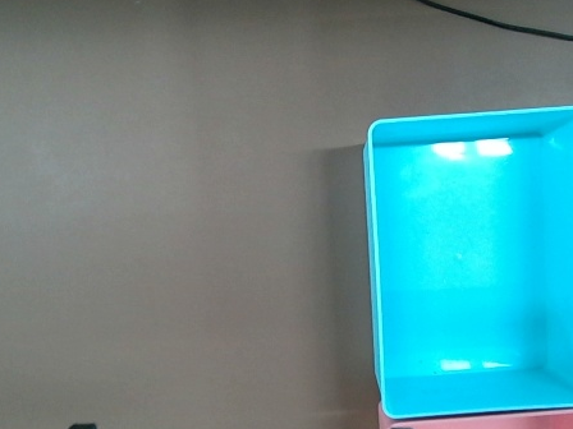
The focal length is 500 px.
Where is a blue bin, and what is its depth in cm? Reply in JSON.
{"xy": [486, 247], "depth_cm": 61.2}
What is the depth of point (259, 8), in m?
0.59
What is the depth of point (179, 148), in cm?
60.8
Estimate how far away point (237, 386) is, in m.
0.63
